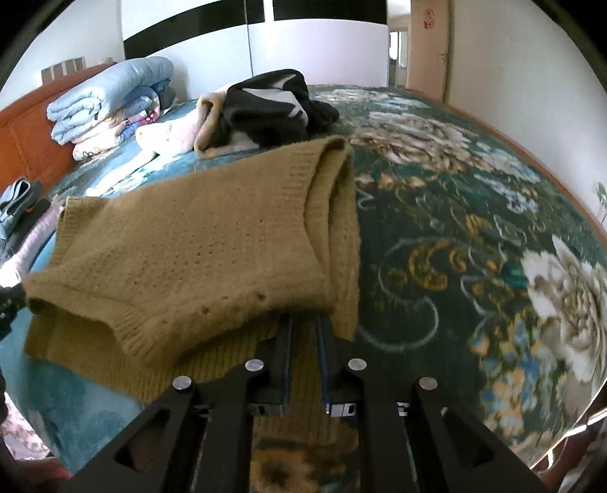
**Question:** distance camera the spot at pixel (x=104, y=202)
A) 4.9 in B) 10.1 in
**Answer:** B)

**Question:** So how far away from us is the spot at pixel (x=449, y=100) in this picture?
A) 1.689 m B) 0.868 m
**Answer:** A)

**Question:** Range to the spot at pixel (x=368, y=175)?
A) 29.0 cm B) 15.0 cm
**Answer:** A)

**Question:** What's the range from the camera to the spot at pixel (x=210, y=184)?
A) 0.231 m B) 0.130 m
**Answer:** A)

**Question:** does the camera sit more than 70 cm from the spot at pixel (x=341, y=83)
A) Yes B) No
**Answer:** A)

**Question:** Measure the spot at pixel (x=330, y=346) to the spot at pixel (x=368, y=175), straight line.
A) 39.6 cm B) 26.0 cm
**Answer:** B)

